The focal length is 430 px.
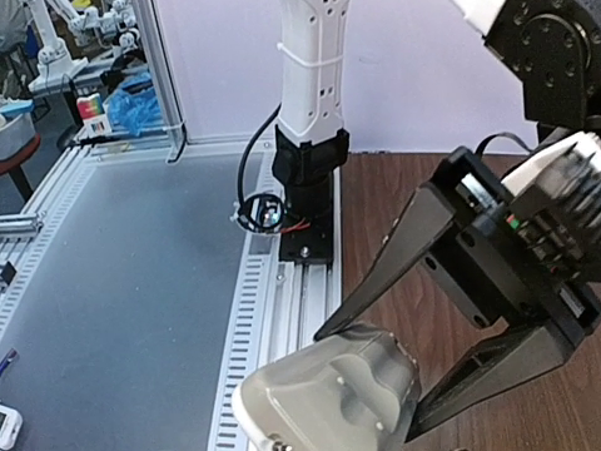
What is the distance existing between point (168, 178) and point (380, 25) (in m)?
0.426

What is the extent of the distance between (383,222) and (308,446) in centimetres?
50.7

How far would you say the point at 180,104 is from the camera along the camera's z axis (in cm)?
73.0

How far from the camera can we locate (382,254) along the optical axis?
0.165 meters

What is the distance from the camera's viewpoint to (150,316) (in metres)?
0.490

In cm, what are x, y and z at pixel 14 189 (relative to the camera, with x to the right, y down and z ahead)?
(-175.5, -24.3, 220.3)

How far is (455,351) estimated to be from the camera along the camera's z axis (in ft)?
1.392

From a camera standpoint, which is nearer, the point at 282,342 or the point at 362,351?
the point at 362,351

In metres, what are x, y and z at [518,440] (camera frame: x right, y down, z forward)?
(0.214, 0.207, 0.340)

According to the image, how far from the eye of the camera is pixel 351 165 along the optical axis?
2.250ft

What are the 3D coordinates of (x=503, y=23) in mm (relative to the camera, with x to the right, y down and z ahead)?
(100, -102, 179)

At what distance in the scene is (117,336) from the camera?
0.471 meters

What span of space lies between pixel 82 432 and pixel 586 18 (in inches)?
20.97

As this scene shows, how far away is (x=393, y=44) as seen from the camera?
0.623 meters

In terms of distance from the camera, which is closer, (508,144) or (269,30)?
(269,30)

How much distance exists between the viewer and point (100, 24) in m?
1.051

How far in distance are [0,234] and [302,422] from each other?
0.763 m

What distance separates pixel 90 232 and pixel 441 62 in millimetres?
621

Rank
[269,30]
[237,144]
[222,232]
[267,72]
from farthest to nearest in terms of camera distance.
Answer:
[237,144], [267,72], [269,30], [222,232]

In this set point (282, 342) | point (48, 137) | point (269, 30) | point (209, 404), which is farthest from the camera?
point (48, 137)

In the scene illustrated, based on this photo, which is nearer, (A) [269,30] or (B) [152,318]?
(B) [152,318]

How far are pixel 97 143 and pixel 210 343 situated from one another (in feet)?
1.941

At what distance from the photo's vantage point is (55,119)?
277.3 cm
